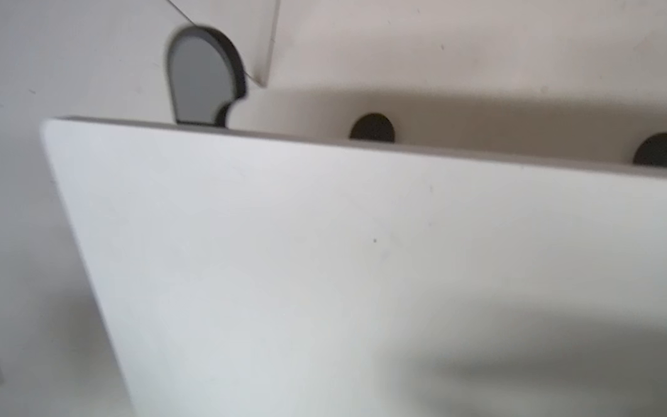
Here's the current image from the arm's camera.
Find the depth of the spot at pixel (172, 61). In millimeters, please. 161mm
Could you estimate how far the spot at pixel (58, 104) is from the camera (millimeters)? 436mm
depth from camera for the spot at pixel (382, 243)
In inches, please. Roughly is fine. 5in
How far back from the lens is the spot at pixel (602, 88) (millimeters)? 222mm
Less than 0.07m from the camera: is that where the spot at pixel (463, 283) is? No
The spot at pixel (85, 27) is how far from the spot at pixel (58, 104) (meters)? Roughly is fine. 0.07m
